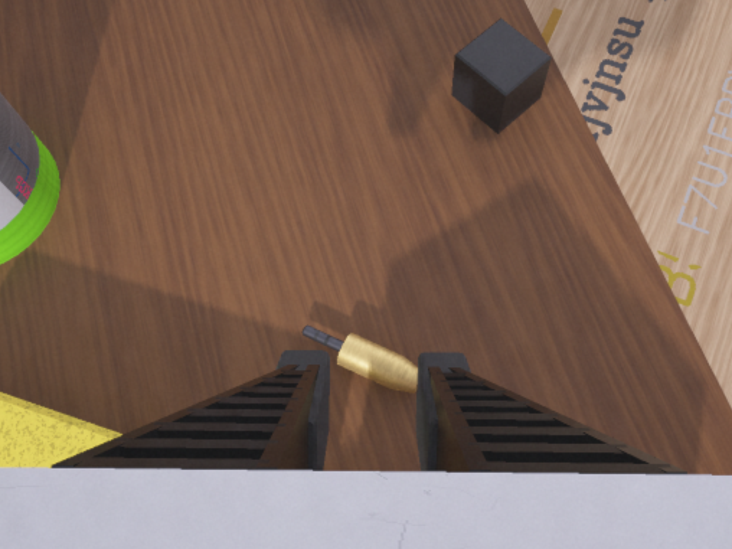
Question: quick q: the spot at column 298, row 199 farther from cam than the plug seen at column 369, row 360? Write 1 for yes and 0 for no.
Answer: 1

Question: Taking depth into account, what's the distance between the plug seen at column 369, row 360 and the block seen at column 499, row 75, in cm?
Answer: 10.1 cm

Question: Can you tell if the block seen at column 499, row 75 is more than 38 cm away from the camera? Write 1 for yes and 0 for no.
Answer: 0

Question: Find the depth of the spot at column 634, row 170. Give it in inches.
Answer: 9.7 in

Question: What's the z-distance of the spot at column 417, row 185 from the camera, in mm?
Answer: 248 mm

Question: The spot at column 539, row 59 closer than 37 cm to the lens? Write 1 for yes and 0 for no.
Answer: 1

